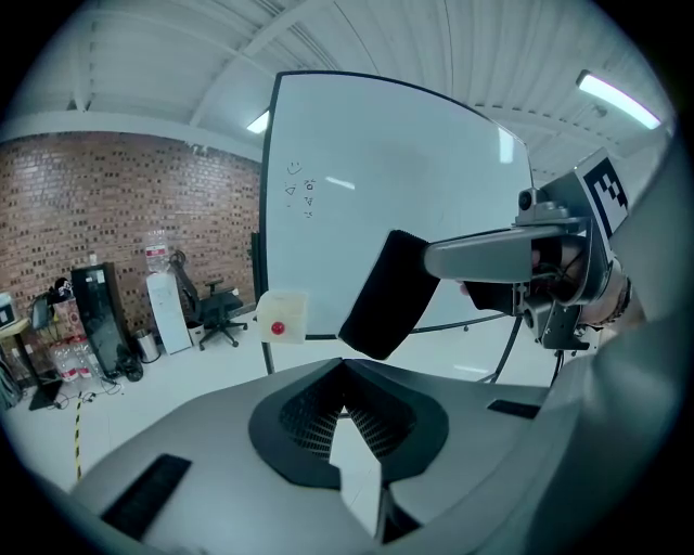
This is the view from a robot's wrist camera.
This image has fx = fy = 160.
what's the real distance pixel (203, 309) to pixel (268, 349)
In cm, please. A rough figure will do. 158 centimeters
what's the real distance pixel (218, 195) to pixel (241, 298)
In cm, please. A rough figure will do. 156 centimeters
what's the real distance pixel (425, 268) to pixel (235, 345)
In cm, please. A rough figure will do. 208 centimeters
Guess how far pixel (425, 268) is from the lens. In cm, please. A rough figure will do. 11 centimeters
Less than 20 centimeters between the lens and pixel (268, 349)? No
